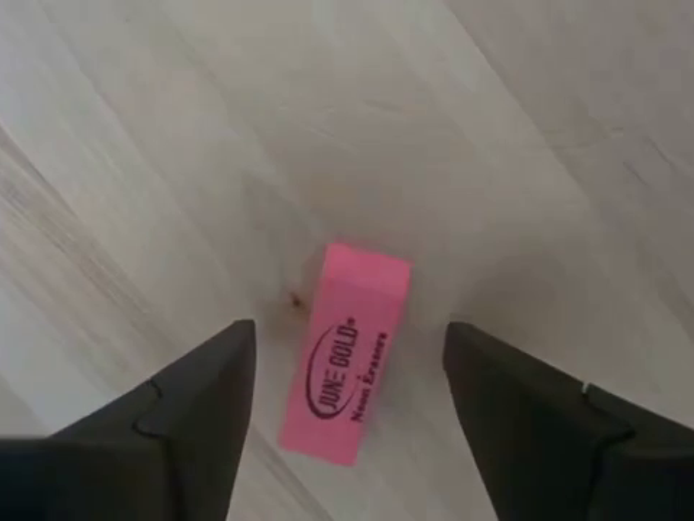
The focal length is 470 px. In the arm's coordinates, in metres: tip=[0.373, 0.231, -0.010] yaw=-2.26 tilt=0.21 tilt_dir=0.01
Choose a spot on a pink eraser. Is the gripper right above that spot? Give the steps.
Pink eraser: pixel (363, 282)
Spot straight below the gripper: (354, 339)
Offset right in the picture ≈ 0.001 m
Offset up in the picture ≈ 0.015 m
Picture right, in the arm's axes = (cos(yaw), sin(yaw)) = (cos(-2.26), sin(-2.26)) = (-0.636, -0.772)
Picture up, in the arm's axes = (-sin(yaw), cos(yaw)) = (0.772, -0.636)
Move = offset right × picture right + offset up × picture up = 0.001 × (-0.636, -0.772) + 0.015 × (0.772, -0.636) = (0.011, -0.010) m
Goal = tip + move = (0.373, 0.231) + (0.011, -0.010) = (0.384, 0.221) m
Length of the move = √(0.011² + (-0.010)²) = 0.015 m
Lined up (within 0.02 m)? 0.015 < 0.02, so yes
